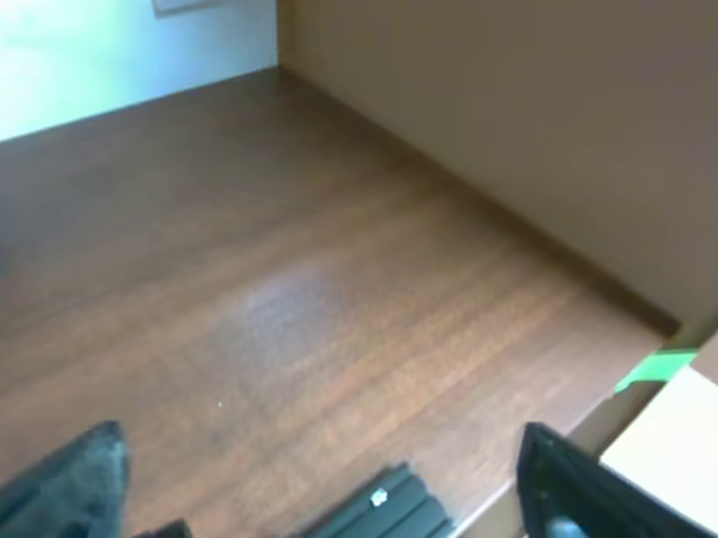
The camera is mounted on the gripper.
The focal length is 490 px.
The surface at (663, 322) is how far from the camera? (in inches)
21.5

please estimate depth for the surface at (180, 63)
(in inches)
32.6

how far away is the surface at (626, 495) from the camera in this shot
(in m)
0.068

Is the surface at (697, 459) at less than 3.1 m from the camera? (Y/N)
Y

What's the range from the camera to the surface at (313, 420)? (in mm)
430

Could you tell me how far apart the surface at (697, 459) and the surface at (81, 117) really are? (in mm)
1633

